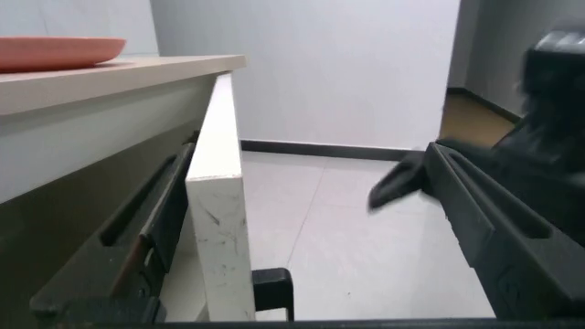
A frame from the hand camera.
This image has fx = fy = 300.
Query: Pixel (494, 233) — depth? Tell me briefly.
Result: Roughly 81 mm.
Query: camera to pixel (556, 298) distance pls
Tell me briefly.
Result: About 63 mm.
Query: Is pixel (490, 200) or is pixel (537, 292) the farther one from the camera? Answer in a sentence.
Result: It's pixel (490, 200).
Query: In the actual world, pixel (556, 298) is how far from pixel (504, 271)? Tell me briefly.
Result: Around 15 mm, point to point.
